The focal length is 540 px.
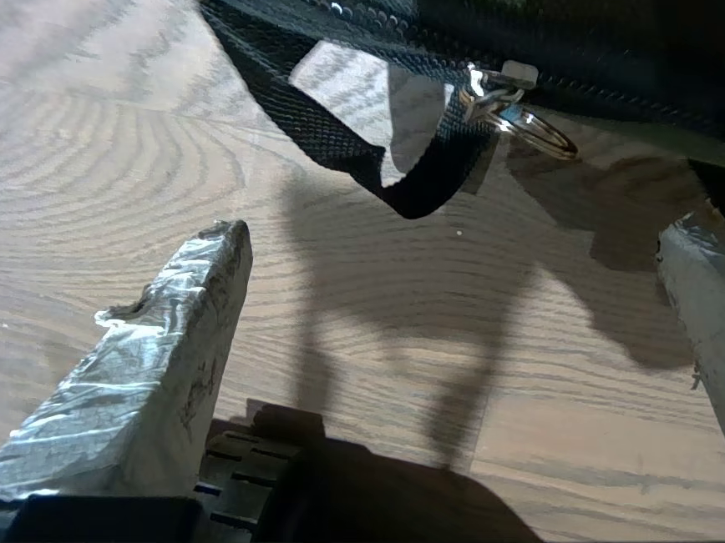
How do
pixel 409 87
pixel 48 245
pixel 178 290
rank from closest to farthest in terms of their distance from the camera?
pixel 178 290
pixel 409 87
pixel 48 245

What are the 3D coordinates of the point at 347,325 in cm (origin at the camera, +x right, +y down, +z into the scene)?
(-0.9, 3.2, 32.0)

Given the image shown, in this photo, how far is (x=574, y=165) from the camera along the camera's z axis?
0.788ft

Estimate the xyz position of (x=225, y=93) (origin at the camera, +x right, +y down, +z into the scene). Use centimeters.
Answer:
(-6.8, -8.9, 27.4)

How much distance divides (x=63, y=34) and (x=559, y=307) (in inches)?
11.51

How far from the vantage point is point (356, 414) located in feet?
1.151

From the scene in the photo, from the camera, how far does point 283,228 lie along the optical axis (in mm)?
301

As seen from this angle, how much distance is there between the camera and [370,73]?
0.248 m

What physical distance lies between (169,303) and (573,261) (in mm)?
221

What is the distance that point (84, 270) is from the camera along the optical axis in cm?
35.9

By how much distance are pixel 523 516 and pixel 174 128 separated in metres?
0.326

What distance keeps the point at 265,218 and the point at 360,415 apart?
0.468ft

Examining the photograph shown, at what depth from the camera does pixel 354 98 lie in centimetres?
25.6

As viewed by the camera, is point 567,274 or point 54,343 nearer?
point 567,274

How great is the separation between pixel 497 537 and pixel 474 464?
0.233ft

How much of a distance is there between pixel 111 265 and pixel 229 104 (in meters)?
0.141

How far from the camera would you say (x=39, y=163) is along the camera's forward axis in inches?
12.97

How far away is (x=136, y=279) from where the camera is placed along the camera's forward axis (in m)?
0.350

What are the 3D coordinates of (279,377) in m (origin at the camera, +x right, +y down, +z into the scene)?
(-0.053, 0.069, 0.354)

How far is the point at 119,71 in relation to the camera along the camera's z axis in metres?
0.287

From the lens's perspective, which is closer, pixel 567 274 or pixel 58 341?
pixel 567 274

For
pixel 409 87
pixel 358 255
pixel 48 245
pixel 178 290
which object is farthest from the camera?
pixel 48 245
